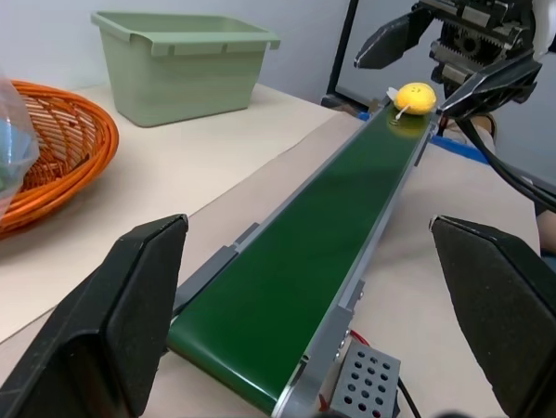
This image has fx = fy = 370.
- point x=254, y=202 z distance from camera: 17.7 inches
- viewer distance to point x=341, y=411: 9.1 inches
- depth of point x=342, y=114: 30.9 inches
